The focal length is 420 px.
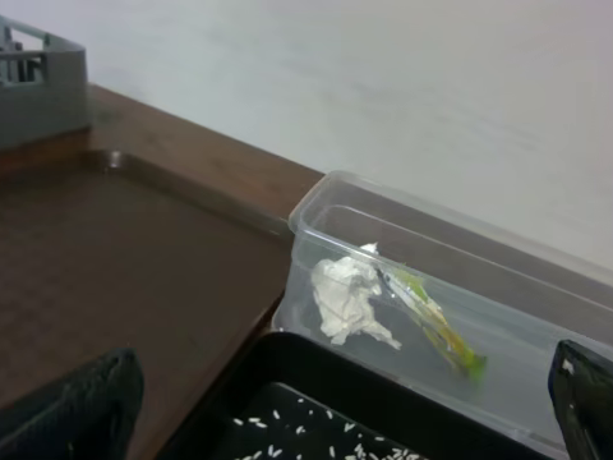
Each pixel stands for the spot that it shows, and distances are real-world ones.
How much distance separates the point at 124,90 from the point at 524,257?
673mm

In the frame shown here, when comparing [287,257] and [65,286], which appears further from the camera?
[287,257]

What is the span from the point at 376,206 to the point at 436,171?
23.3 centimetres

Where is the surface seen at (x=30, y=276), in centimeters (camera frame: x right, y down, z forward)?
(-20.7, 3.5, 32.6)

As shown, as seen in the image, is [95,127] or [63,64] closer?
[63,64]

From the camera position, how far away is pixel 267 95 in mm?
629

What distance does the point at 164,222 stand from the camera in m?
0.426

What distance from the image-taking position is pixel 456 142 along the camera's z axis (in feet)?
1.811

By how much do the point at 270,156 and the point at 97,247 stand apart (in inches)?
13.00

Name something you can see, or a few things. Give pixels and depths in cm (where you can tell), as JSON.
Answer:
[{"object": "tissue", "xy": [348, 300], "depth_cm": 30.9}, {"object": "tub", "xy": [571, 321]}, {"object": "black tray", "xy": [317, 385], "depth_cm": 28.6}]

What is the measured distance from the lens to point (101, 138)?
1.858ft

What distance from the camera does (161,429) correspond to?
24.8 cm

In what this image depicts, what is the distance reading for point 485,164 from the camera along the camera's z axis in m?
0.547

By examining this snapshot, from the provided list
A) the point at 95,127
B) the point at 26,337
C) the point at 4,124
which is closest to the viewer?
the point at 26,337

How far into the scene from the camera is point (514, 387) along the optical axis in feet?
0.938

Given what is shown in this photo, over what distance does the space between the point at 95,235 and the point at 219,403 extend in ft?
0.687

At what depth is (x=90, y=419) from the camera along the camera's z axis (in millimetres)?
81

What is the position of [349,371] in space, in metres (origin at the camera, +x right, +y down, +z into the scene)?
(0.029, 0.095, 0.277)
